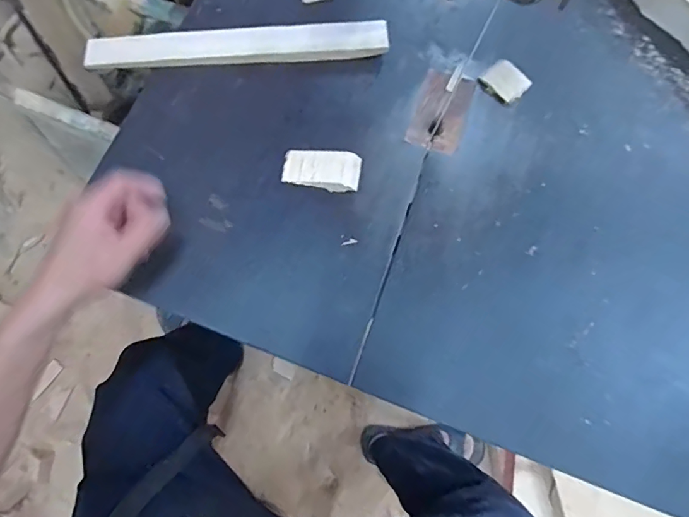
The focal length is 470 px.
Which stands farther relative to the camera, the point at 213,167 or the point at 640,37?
the point at 640,37

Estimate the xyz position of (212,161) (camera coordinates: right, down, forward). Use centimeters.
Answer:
(-15.1, -11.1, 52.2)

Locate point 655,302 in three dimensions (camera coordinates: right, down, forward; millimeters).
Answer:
(305, 43, 523)

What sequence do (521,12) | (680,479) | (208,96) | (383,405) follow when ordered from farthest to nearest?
(383,405), (521,12), (208,96), (680,479)

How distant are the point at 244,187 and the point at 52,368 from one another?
88.1 cm

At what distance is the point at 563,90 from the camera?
592mm

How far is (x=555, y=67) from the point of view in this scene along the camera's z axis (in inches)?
23.59

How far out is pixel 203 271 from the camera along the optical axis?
1.582ft

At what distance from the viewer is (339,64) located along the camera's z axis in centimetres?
57.7

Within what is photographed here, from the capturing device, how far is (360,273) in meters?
0.501

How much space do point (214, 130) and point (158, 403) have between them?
0.366 metres

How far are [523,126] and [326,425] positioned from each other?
795 mm

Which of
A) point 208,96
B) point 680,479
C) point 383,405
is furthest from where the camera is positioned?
point 383,405

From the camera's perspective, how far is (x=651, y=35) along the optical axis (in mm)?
636

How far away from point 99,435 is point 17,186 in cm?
99.0

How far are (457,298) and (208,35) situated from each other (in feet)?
1.385

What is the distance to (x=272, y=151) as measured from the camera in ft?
1.757

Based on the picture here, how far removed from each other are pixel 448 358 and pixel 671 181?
0.321 metres

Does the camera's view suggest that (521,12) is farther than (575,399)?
Yes

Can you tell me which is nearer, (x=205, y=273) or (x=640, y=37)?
(x=205, y=273)

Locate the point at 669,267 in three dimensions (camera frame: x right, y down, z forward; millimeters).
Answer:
(325, 8, 536)

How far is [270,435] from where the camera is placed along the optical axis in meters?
1.099

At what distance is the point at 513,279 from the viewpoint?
1.680 feet
